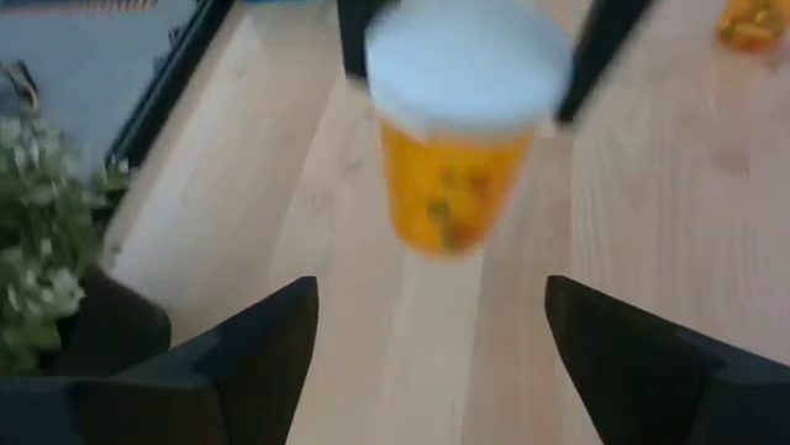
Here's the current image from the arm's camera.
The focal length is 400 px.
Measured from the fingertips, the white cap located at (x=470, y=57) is 0.06 metres away.
